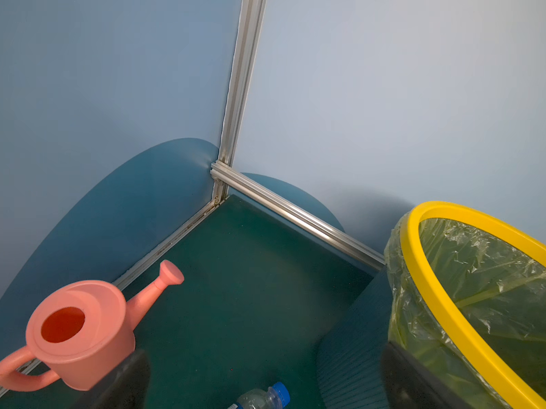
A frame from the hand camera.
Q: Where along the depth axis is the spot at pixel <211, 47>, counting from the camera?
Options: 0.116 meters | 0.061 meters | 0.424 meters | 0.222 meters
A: 0.424 meters
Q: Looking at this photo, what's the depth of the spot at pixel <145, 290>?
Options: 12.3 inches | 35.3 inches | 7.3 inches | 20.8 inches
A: 12.3 inches
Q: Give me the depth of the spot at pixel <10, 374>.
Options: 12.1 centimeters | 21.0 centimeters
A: 21.0 centimeters
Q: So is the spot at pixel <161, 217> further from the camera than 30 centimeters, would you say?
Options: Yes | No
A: Yes
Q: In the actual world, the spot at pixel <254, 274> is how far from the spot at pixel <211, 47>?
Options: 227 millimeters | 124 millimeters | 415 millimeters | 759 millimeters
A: 415 millimeters
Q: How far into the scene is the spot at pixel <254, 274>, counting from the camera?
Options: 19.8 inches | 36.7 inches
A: 19.8 inches
